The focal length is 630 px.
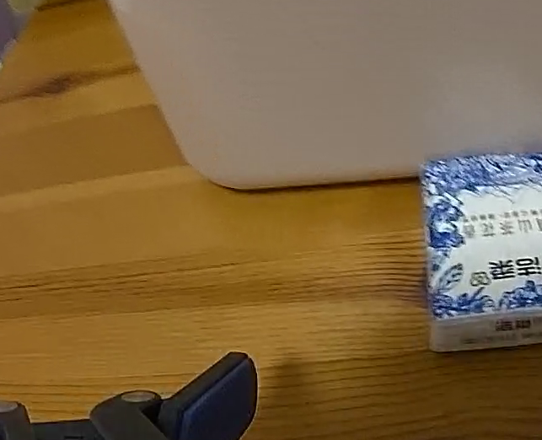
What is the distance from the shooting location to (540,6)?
156mm

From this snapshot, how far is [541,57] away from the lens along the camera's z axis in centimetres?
17.1

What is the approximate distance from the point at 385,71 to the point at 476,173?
4.7 cm

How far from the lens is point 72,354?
0.22m

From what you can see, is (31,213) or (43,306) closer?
(43,306)

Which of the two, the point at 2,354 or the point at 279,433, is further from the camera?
the point at 2,354

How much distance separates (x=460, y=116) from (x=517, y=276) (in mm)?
58

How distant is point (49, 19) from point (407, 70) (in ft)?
1.05

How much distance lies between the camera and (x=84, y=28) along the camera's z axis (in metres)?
0.38

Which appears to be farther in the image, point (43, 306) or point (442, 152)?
point (43, 306)

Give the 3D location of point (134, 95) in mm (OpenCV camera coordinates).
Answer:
(-72, -62, 316)

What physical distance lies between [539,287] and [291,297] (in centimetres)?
8.3

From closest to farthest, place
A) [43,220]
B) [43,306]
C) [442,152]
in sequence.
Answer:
1. [442,152]
2. [43,306]
3. [43,220]

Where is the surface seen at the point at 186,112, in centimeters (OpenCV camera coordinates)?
(-2.9, -3.6, 21.1)

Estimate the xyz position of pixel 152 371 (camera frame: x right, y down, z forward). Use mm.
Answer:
(-41, 50, 205)

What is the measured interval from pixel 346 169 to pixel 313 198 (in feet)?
0.07

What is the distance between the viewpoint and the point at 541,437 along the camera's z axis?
0.517 feet

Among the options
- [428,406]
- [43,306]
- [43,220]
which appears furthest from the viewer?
[43,220]

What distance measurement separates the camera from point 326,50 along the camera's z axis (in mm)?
179

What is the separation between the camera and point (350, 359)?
0.625 ft

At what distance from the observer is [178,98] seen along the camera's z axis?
207 millimetres

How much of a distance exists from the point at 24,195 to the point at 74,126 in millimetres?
48

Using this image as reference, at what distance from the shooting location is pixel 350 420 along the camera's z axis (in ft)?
0.58
